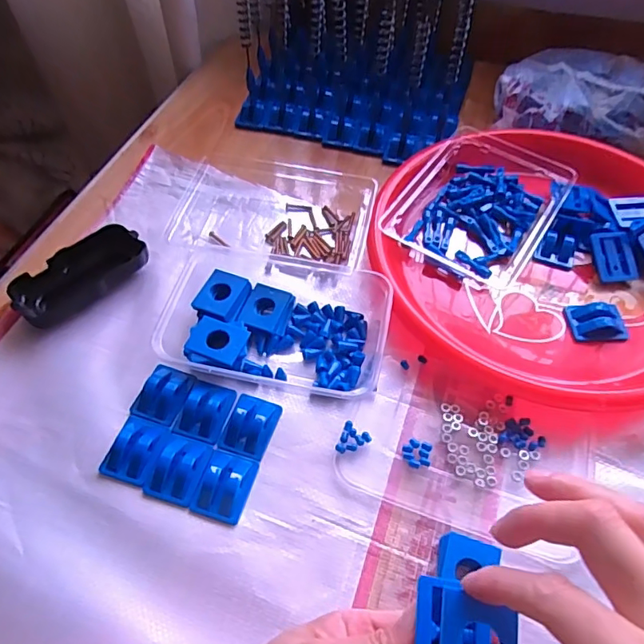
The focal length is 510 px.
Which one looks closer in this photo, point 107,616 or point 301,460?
point 107,616

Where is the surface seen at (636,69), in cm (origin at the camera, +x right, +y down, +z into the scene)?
(33.1, -26.7, 53.9)

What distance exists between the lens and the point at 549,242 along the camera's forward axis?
45.9 centimetres

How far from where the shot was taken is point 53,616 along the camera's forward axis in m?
0.303

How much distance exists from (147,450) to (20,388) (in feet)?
0.410

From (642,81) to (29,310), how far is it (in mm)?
632

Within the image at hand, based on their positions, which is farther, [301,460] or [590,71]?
[590,71]

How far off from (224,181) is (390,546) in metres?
0.377

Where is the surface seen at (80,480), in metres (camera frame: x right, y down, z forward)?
(-0.164, 0.108, 0.348)

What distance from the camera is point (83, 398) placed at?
0.389 metres

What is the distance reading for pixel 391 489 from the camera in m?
0.347

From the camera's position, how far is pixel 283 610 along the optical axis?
1.000ft

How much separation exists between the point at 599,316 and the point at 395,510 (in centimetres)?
22.8

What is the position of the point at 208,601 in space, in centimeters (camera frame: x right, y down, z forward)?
(-6.8, 16.7, 30.6)

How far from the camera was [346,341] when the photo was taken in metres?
0.406

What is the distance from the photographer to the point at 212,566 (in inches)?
12.52

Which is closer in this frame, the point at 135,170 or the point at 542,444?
the point at 542,444

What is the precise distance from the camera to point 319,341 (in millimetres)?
408

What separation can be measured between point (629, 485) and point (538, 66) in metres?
0.441

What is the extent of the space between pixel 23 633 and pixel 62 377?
0.570ft

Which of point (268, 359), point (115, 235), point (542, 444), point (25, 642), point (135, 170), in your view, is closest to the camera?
point (25, 642)

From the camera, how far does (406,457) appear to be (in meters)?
0.356

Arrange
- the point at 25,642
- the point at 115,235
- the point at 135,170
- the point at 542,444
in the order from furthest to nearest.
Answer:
the point at 135,170, the point at 115,235, the point at 542,444, the point at 25,642
